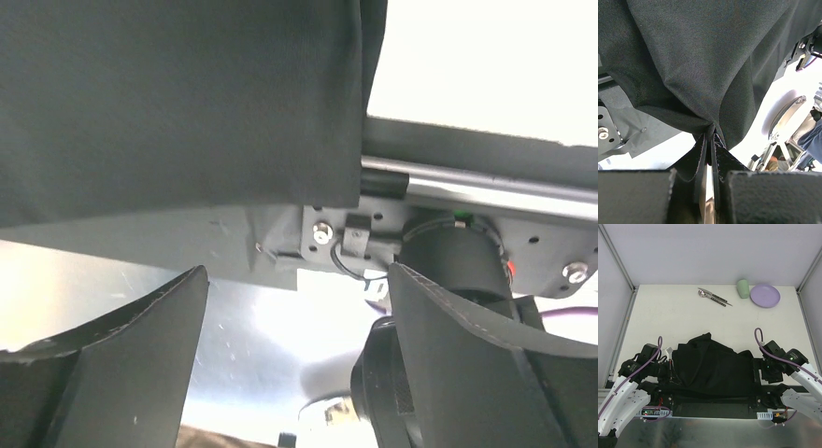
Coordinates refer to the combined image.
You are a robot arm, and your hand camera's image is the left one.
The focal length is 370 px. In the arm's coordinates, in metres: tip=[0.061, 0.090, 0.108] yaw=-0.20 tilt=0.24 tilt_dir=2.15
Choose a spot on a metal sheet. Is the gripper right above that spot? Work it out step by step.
Metal sheet: pixel (253, 326)
Going straight down, the gripper lands at: (325, 157)
Gap right in the image ≈ -0.065 m
Gap up in the image ≈ -0.205 m
Image right, in the arm's axes = (cos(yaw), sin(yaw)) = (cos(-0.20), sin(-0.20)) = (0.980, -0.199)
Image up, in the arm's axes = (-sin(yaw), cos(yaw)) = (0.199, 0.980)
Move = gap right × image right + gap up × image up = -0.065 × (0.980, -0.199) + (-0.205) × (0.199, 0.980) = (-0.104, -0.188) m
Goal = tip + move = (0.061, 0.090) + (-0.104, -0.188) = (-0.043, -0.098) m
Distance to move = √((-0.104)² + (-0.188)²) = 0.215 m
Lined up (within 0.02 m)? 0.215 ≥ 0.02, so no
